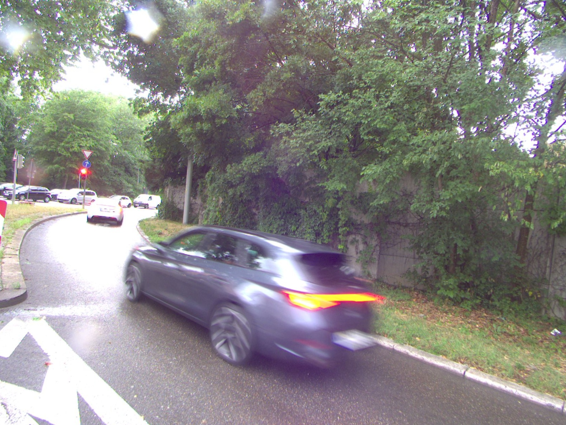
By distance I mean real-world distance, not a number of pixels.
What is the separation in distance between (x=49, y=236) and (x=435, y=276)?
12.4 m

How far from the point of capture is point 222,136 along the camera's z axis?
9765 millimetres

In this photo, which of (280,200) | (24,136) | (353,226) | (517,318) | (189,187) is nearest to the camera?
(517,318)

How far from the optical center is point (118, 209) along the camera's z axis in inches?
792

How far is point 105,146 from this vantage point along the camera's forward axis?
5569 cm

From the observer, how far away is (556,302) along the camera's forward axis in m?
7.30

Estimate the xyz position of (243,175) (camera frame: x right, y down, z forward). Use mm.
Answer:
(-1041, -944, 9240)

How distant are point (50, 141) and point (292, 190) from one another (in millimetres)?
55710

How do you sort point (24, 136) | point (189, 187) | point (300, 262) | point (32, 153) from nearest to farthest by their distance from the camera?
1. point (300, 262)
2. point (189, 187)
3. point (32, 153)
4. point (24, 136)

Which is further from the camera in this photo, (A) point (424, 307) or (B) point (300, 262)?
(A) point (424, 307)

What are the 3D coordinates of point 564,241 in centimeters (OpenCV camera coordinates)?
(589, 59, 731)

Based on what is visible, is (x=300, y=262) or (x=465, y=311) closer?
(x=300, y=262)

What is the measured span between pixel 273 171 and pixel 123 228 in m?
13.4

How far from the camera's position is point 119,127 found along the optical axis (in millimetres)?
63595

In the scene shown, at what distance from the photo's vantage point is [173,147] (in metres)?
21.9

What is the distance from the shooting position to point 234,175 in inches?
360

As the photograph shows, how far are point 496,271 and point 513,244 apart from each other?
2.87 ft

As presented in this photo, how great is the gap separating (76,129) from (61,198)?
862 inches

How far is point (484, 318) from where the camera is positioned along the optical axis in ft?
21.9

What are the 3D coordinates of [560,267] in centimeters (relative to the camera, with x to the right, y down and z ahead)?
(586, 113, 734)

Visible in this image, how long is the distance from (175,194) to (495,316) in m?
21.9

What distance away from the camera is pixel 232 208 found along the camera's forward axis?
44.1 ft
